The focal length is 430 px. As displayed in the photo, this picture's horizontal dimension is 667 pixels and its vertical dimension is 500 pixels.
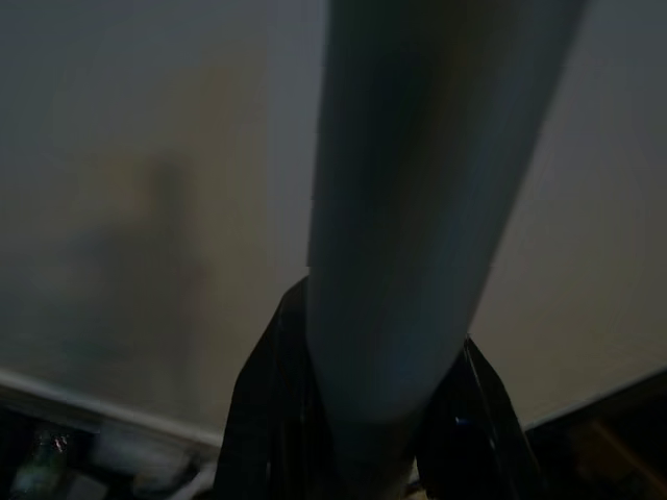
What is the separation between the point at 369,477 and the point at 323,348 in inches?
1.15

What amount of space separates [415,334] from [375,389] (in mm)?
11

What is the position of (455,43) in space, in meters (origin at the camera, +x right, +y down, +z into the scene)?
(0.019, -0.032, 0.065)

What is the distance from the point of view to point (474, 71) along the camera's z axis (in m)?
0.070

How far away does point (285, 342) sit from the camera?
0.233ft

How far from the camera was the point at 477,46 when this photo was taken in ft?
0.227

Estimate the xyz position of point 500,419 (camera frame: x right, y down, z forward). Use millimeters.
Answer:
(26, 26, 65)

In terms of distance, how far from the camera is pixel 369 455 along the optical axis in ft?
0.226

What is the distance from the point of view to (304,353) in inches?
2.63

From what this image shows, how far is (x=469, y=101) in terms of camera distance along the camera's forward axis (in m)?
0.070

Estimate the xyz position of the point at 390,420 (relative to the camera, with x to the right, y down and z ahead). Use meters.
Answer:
(0.008, 0.026, 0.065)

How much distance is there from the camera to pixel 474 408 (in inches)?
2.51

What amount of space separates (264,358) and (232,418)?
0.42 inches

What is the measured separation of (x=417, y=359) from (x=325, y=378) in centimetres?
1.5

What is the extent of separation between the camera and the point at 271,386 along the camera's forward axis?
6.5 centimetres

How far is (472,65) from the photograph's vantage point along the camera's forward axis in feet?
0.225
